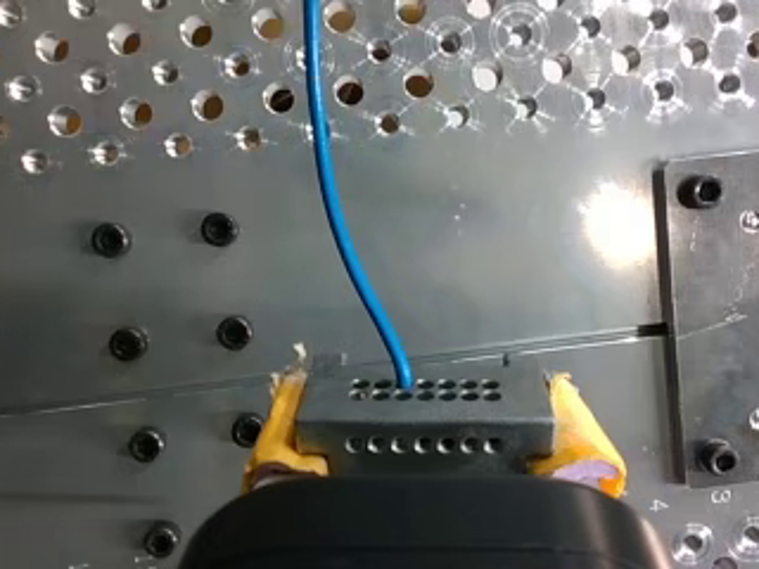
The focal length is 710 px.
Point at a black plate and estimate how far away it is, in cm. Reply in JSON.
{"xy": [748, 314], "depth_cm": 21.4}
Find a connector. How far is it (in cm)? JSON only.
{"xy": [423, 411], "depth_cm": 11.3}
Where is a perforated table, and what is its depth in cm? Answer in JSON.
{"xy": [50, 309], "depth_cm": 20.8}
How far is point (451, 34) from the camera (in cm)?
20.4
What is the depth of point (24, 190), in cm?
20.3
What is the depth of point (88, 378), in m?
0.211
